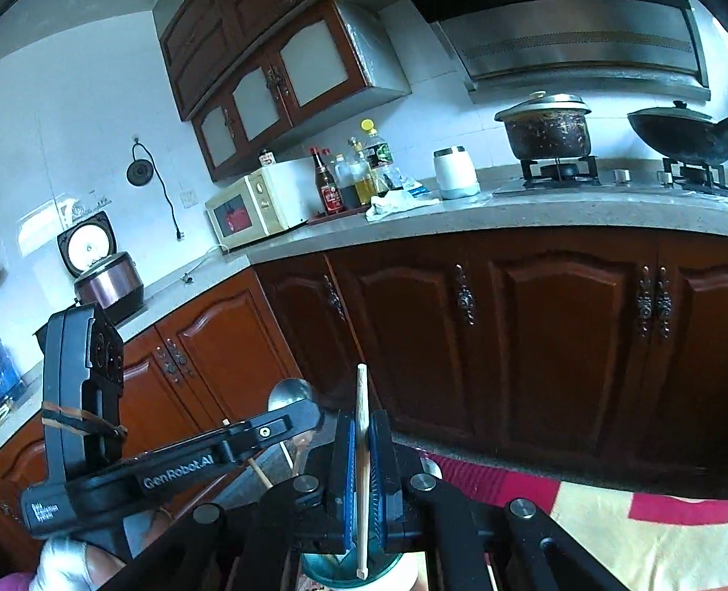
Could you estimate how far point column 115, row 216 is from the camera? In millimetres, please.
1140

Measure point column 453, row 92 to point column 323, row 271, straight line. In millimetres, please.
807

Point column 436, row 230 and point column 409, row 514: distance? In millimetres, please.
623

Give the depth of point column 295, row 351 relative to the camera. In millimetres, please.
1246

Point column 453, row 92 — depth? In millimetres, please.
963

depth of point column 446, row 202
In millimetres, please.
716

